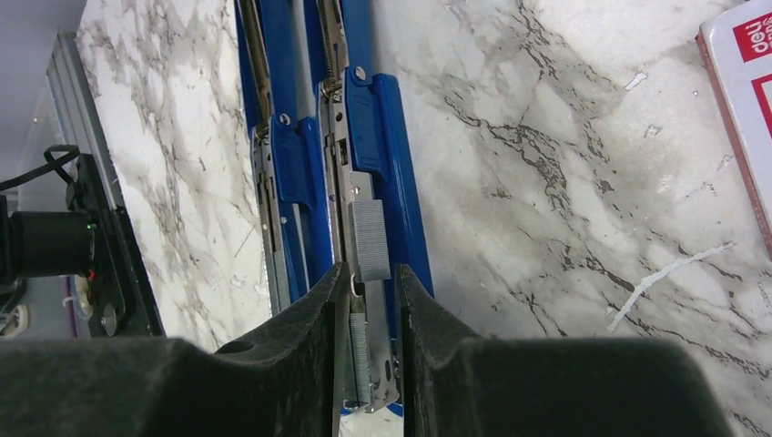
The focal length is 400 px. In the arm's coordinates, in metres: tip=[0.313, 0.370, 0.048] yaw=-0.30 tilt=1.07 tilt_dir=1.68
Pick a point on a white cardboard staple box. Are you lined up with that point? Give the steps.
White cardboard staple box: at (736, 35)
Where the gripper would land if it went straight down: (380, 270)
Gap right in the picture ~ 0.108 m
Gap up in the picture ~ 0.064 m
Picture right, in the arm's axes = (cos(yaw), sin(yaw)) = (cos(-0.30), sin(-0.30)) = (0.955, -0.296)
Picture up, in the arm's axes = (-sin(yaw), cos(yaw)) = (0.296, 0.955)
Move = gap right * picture right + gap up * picture up = 0.108 * (0.955, -0.296) + 0.064 * (0.296, 0.955) = (0.122, 0.029) m
Goal = tip + move = (0.313, 0.370) + (0.122, 0.029) = (0.435, 0.399) m
Distance to move = sqrt(0.122**2 + 0.029**2) = 0.125 m
Lined up (within 0.02 m)? 0.125 >= 0.02, so no
